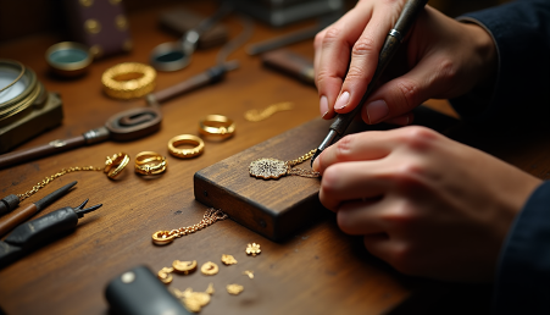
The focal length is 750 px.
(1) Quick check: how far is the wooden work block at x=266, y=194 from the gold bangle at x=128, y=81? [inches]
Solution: 9.2
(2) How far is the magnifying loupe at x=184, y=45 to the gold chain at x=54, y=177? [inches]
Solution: 8.7
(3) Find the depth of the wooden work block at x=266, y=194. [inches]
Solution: 17.3
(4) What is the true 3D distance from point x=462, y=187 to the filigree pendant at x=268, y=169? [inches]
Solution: 4.7
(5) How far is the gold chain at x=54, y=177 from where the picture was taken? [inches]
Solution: 19.1
